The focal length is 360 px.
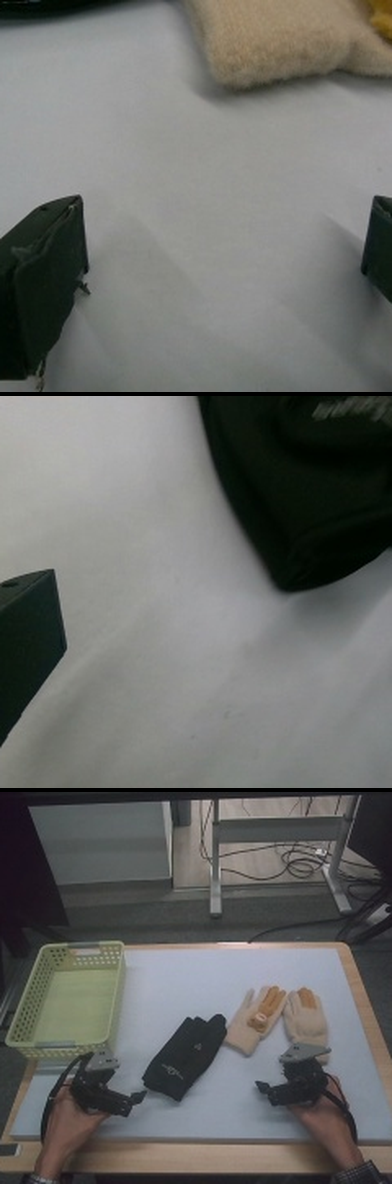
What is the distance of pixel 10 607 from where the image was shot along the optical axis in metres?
0.068

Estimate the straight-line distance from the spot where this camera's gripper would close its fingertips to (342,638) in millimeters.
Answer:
40

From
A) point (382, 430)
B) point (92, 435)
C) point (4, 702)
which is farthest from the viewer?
point (92, 435)

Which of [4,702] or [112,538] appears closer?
[4,702]

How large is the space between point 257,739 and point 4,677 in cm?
7.5

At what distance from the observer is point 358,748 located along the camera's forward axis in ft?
0.350

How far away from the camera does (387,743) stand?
0.352ft

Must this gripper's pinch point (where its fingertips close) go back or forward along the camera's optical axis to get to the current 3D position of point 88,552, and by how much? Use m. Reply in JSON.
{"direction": "forward", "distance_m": 0.027}

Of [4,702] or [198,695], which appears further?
[198,695]

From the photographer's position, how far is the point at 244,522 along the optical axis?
142 millimetres

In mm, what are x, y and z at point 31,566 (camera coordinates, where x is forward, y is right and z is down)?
(135, -61, -9)

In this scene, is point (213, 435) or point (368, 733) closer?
point (368, 733)

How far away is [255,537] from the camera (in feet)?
0.454

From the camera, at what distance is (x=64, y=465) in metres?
0.156

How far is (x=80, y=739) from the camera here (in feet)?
0.358

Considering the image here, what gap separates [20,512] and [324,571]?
12.0 centimetres

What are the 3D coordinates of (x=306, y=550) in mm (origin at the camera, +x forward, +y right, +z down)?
(102, 32, -12)

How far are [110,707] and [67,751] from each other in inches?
0.67

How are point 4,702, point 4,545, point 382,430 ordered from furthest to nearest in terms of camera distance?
1. point 4,545
2. point 382,430
3. point 4,702

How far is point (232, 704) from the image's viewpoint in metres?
0.113

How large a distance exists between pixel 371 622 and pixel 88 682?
0.100m

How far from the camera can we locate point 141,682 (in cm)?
11.6

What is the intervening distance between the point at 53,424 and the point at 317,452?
4.82 inches

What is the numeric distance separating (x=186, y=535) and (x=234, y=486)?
29mm

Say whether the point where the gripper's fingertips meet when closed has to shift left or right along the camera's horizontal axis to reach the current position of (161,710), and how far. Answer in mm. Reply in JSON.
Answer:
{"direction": "left", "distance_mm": 27}

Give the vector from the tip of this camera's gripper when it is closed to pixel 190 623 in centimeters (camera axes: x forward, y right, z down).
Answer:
(1.4, -1.8, 0.9)

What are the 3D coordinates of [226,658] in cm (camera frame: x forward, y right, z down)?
(11.9, 1.0, 2.2)
